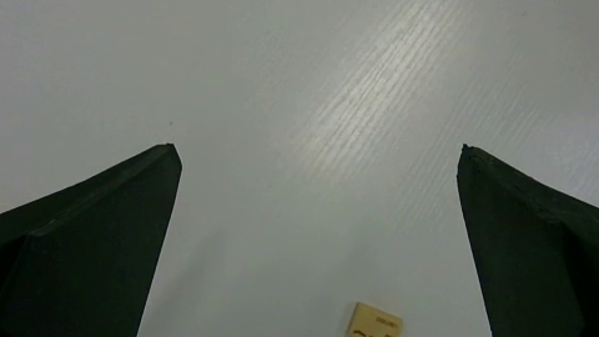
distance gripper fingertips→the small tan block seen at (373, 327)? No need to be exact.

225 millimetres

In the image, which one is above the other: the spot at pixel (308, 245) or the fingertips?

the fingertips

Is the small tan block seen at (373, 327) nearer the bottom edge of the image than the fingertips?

yes

